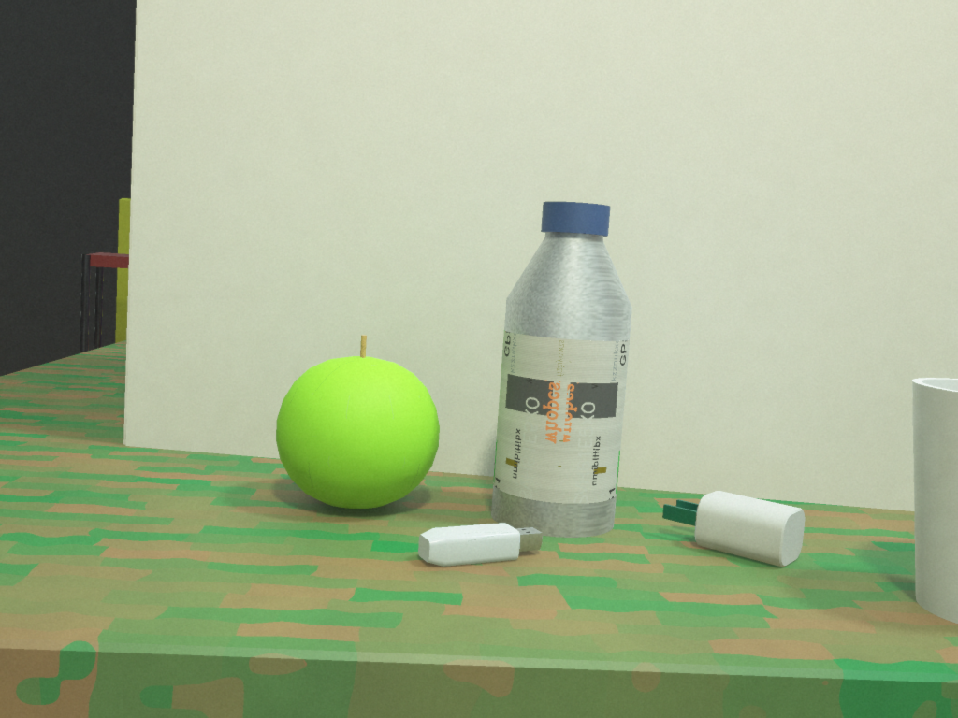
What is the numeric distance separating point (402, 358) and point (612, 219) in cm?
13.4

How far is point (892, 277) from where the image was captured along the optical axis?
487 mm

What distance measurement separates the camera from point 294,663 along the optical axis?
0.272 metres

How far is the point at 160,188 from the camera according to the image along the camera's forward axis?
1.675 feet

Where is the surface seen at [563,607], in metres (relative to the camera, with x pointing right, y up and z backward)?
(0.029, -0.085, -0.323)

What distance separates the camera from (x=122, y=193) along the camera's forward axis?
171.96 inches

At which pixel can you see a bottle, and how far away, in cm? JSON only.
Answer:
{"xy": [563, 380], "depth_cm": 39.9}

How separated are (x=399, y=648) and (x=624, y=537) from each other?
0.159 m

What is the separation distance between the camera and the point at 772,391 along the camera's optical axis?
0.497 metres

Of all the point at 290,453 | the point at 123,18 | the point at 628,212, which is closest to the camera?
the point at 290,453

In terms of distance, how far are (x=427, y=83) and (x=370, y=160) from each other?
0.050 m

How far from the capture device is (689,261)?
0.494 meters

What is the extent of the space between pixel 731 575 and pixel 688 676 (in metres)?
0.097

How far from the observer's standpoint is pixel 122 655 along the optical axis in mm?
269

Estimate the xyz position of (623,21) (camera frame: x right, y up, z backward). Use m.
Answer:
(0.074, 0.174, -0.484)

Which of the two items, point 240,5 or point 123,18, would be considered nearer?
point 240,5

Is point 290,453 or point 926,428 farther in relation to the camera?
point 290,453

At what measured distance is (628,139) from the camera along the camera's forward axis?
490 millimetres
